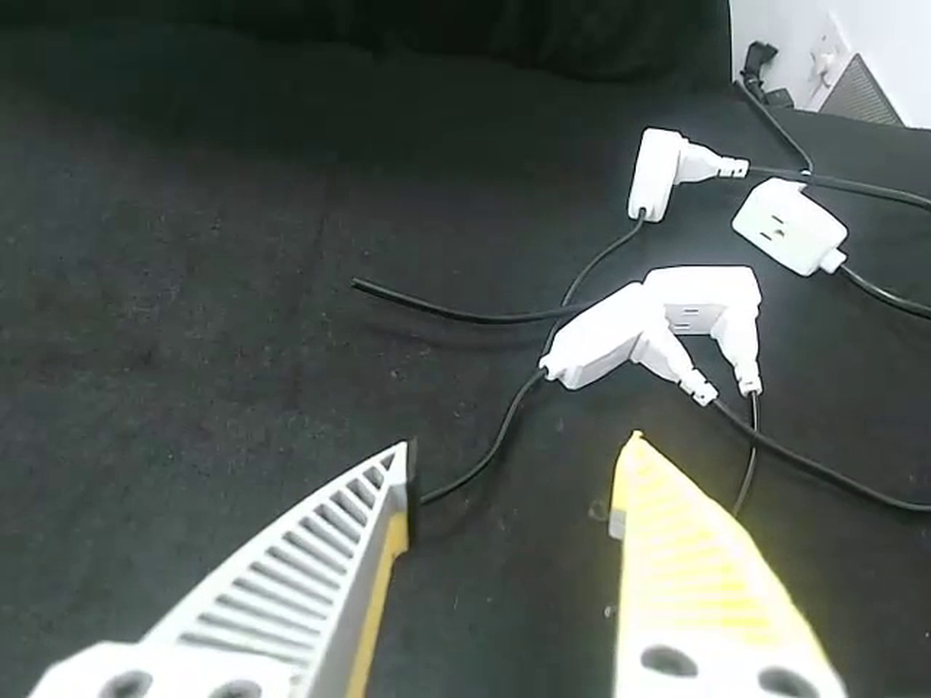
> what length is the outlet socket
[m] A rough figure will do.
0.06 m
